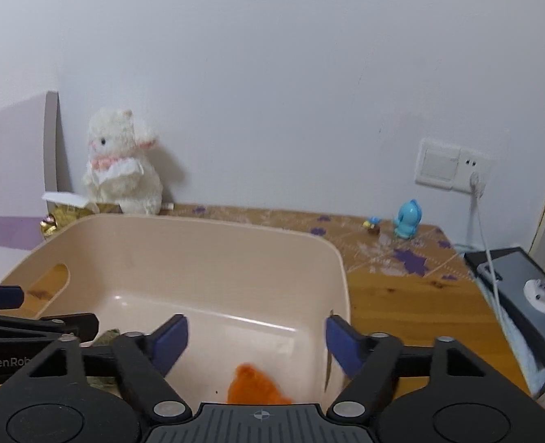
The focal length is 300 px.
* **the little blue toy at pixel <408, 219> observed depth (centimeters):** 51.6
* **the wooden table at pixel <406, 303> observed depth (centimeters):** 37.3
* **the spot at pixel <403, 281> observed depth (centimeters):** 41.7
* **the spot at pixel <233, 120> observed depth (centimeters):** 55.1
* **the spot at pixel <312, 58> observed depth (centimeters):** 48.6
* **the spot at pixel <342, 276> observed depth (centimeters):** 22.7
